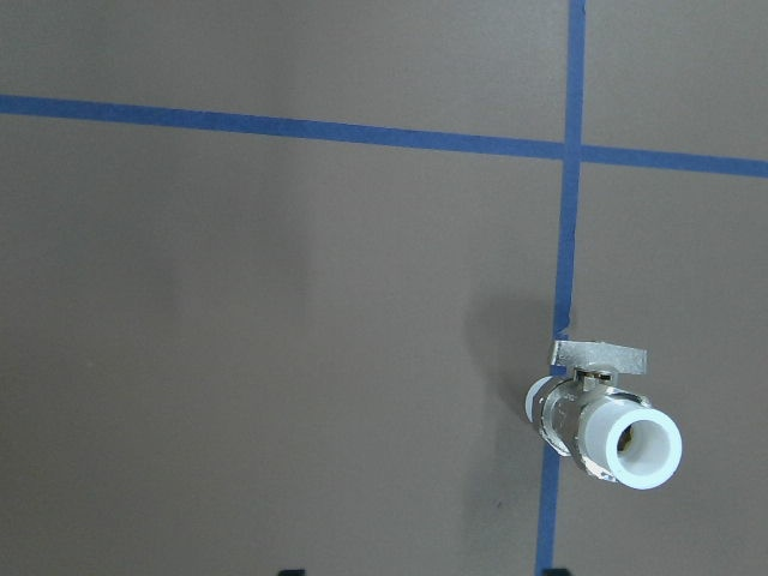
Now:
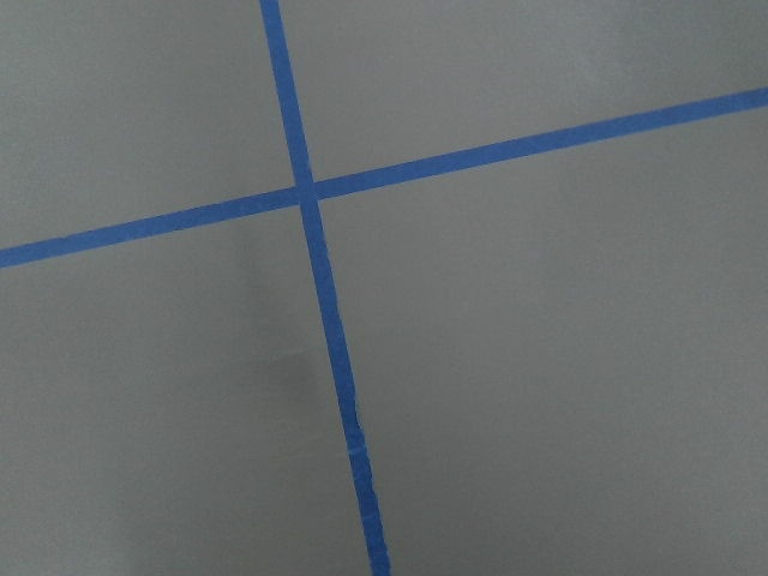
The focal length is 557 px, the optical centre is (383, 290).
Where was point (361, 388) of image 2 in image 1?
out of view
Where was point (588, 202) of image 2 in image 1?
[127, 180]
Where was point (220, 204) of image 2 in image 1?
out of view
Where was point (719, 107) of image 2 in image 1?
[278, 128]
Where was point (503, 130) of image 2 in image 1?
[66, 88]
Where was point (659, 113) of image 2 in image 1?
[220, 117]
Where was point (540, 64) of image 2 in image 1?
[122, 36]
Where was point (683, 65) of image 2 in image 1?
[258, 79]
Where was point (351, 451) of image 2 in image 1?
out of view
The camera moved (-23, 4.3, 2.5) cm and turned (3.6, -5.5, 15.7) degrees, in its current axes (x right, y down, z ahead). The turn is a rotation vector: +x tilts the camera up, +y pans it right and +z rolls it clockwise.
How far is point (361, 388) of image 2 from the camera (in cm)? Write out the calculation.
Same point in image 1: out of view, so can't triangulate
Depth by eye ~ 29.4 cm
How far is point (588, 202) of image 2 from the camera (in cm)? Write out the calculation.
Same point in image 1: (127, 180)
Lens distortion: small
With the camera's turn undone = (127, 180) rotated by (-3.6, 5.5, -15.7) degrees = (176, 282)
Shift in x = 176 - 588 = -412 px
Pixels from centre = 176 - 383 = -207 px
Depth = (focal length * move right - pixels from centre * move ahead) / shift = (557 * (-23) - (-207) * 2.5) / (-412) = (-12811 - (-517.5)) / (-412) = -12293.5 / (-412) = 29.8 cm
